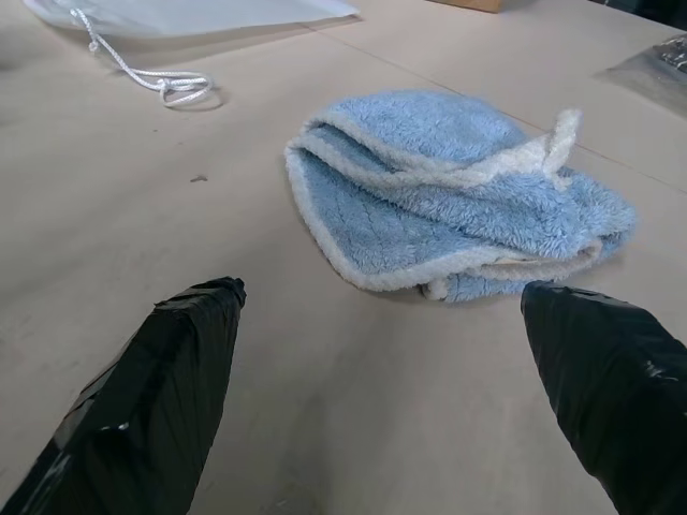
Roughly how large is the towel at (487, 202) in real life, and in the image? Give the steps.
Physical span ≈ 15.9 cm
Edges: (289, 175), (633, 223)
Span in the image = √((633 - 289)² + (223 - 175)²) = 347 px
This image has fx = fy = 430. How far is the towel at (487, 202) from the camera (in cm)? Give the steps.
Distance = focal length × physical span / span in the image = 430 × 15.9 / 347 = 19.7 cm
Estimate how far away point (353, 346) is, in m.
0.152
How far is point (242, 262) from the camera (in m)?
0.173
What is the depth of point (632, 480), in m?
0.065
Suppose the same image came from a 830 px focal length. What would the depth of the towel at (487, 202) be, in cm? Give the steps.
Distance = focal length × physical span / span in the image = 830 × 15.9 / 347 = 38.0 cm
